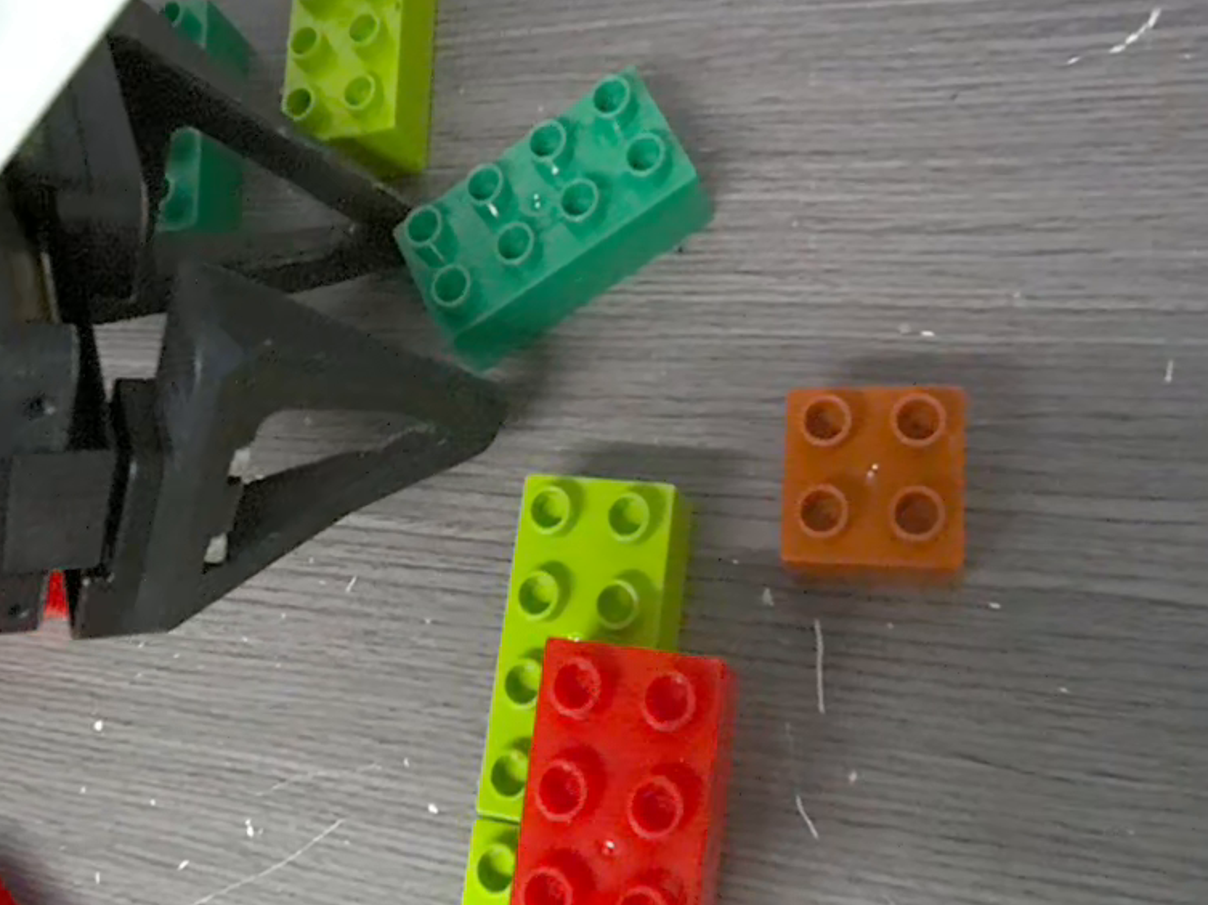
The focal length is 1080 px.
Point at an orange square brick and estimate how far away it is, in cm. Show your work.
Position in the image: (875, 443)
Edges: (873, 574), (875, 388)
Size in the image = √((875 − 873)² + (574 − 388)²) = 186 px
Actual size ≈ 3.2 cm
Depth = focal length × actual size ÷ size in the image = 1080 × 3.2 ÷ 186 = 18.6 cm
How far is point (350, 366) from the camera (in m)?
0.19
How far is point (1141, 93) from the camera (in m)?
0.22
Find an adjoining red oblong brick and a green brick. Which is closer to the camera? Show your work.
Adjoining red oblong brick: at (628, 751), depth ≈ 18.2 cm
Green brick: at (586, 196), depth ≈ 22.8 cm
Compare the depths: 18.2 < 22.8
Answer: adjoining red oblong brick
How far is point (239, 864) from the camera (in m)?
0.24
